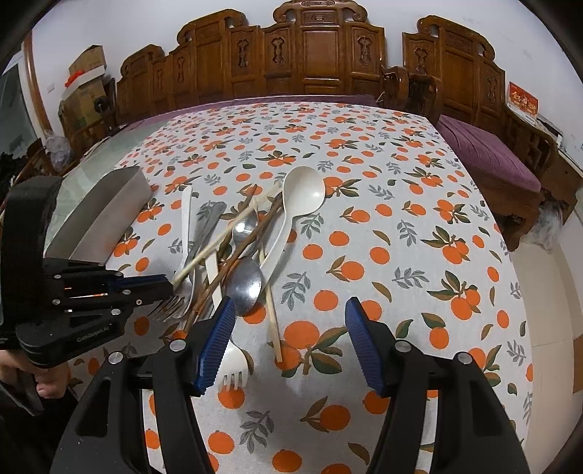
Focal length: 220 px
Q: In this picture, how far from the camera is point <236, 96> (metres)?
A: 1.128
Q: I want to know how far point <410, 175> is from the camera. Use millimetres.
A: 298
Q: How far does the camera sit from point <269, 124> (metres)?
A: 0.459
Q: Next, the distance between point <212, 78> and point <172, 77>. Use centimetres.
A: 36.8
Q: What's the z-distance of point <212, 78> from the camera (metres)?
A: 1.075
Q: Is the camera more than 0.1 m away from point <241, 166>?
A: yes
